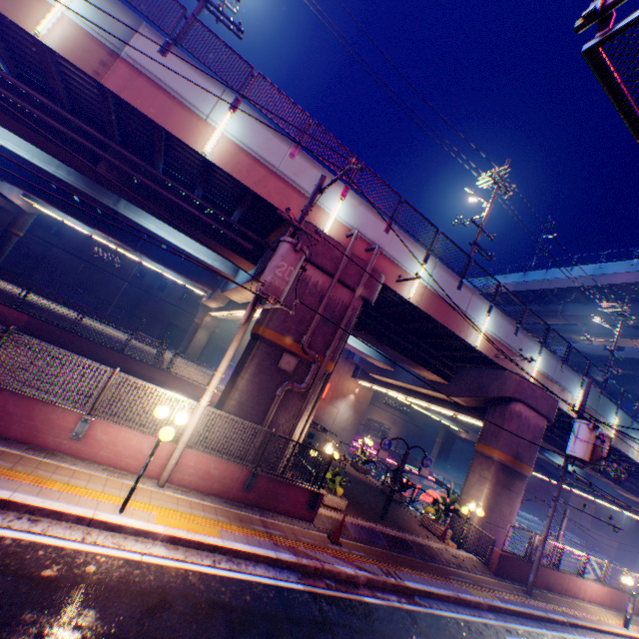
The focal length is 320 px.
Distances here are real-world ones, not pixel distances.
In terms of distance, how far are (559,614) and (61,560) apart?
711 inches

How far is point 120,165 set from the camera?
12.5 m

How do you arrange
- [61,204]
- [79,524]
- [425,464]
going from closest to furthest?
[79,524] → [425,464] → [61,204]

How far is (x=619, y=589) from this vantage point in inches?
725

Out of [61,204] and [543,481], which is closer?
[61,204]

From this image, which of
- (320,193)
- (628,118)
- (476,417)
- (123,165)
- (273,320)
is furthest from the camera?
(476,417)

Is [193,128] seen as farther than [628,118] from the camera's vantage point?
Yes

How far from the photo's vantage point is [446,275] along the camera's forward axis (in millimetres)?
15672

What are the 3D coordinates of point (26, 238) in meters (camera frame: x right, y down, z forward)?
(-37.49, -10.41, 40.88)

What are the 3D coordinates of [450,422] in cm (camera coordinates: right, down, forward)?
(2092, 1646, 5091)

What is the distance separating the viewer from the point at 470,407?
19.9 metres

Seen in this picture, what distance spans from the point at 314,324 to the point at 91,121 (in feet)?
38.4

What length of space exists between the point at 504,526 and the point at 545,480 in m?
43.9

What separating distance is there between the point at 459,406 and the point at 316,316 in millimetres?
14035

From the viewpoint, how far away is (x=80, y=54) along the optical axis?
943 cm

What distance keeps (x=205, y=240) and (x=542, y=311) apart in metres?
39.8

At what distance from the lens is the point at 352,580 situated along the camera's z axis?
8.55 m

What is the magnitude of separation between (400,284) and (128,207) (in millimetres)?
15271

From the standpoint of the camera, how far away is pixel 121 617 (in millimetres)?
4688

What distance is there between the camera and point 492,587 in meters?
12.5

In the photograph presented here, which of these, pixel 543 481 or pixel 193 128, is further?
pixel 543 481

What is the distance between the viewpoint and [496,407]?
17.6 meters

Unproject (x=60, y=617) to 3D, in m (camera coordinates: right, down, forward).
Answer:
(-3.48, 4.01, 4.30)
